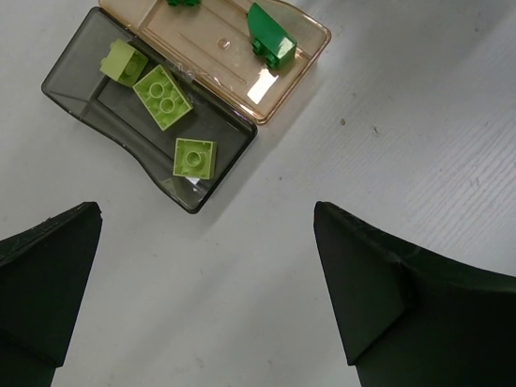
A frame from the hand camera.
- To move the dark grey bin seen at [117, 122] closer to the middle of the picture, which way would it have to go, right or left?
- right
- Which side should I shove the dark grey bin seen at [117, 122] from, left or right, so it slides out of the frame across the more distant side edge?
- left
